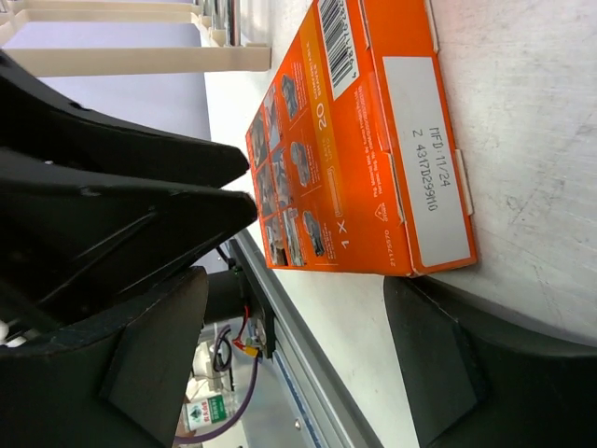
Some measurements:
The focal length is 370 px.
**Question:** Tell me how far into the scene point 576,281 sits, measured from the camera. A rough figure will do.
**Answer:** 8 cm

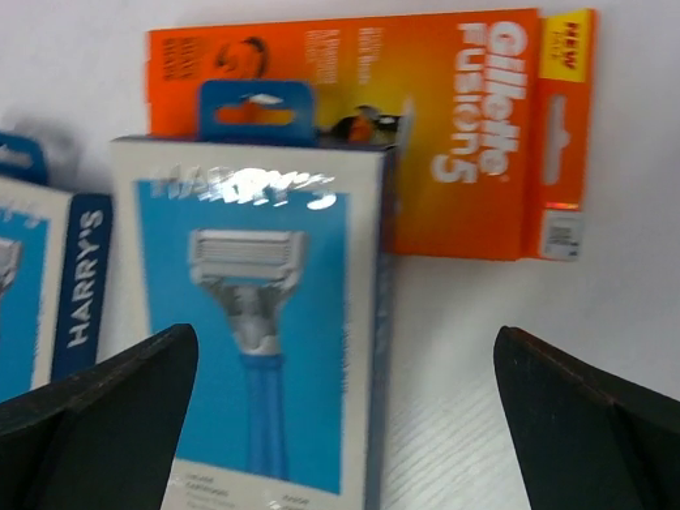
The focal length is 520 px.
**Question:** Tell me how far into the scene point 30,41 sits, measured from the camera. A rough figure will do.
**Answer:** 29 cm

